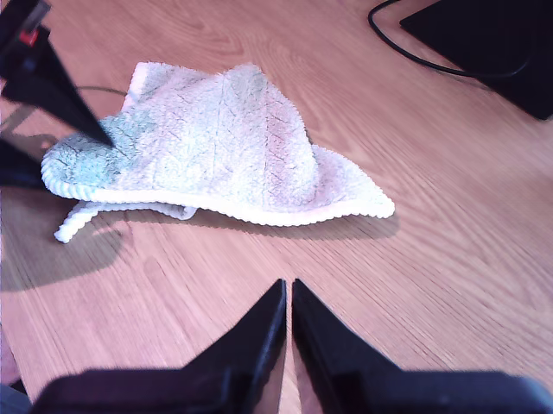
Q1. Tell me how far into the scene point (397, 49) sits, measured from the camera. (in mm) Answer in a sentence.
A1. Point (397, 49) sits about 399 millimeters away.

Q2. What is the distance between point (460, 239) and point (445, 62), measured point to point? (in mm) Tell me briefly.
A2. 200 millimeters or so.

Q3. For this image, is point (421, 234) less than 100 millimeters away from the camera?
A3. nope

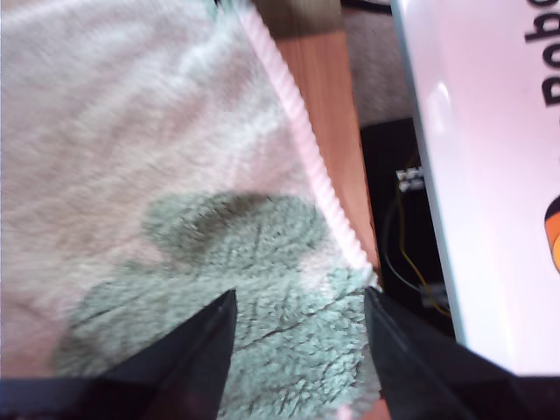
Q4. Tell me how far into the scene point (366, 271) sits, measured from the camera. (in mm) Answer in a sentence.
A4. Point (366, 271) sits about 192 millimeters away.

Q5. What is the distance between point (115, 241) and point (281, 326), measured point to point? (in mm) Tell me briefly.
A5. 102 millimeters or so.

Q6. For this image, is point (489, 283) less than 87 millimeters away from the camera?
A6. nope

